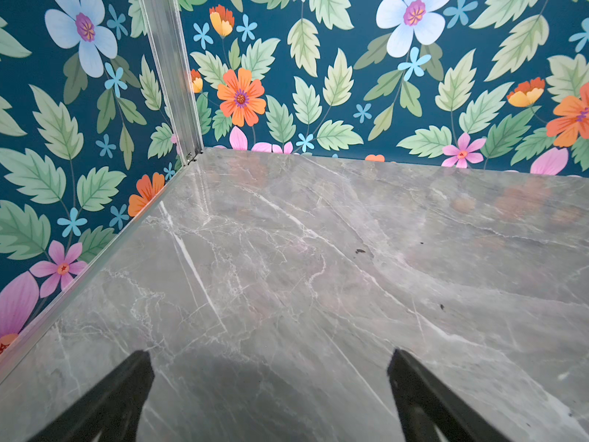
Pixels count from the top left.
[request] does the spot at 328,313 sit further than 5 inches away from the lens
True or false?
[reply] true
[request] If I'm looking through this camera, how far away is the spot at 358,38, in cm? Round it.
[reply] approximately 35 centimeters
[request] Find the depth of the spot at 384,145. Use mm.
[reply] approximately 415 millimeters
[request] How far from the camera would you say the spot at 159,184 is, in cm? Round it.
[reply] approximately 40 centimeters
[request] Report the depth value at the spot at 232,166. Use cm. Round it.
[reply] approximately 40 centimeters
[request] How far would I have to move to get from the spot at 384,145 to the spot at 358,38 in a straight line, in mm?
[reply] approximately 148 millimeters
